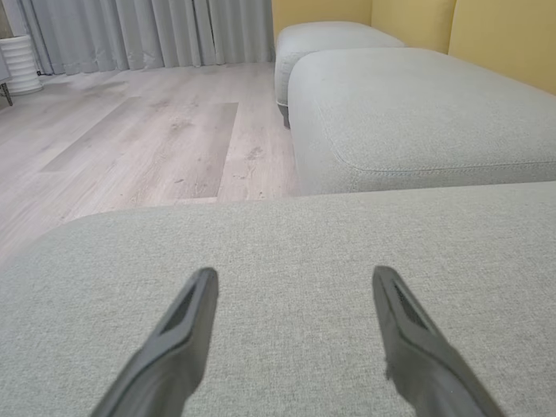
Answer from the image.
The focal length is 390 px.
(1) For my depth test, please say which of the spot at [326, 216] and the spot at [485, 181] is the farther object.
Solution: the spot at [485, 181]
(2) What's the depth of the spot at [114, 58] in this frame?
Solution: 351.3 centimetres
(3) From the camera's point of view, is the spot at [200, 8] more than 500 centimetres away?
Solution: no
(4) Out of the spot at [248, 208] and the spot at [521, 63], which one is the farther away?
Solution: the spot at [521, 63]
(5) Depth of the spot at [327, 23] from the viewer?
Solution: 248.8 centimetres
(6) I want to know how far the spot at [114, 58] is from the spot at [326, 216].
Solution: 367.6 centimetres
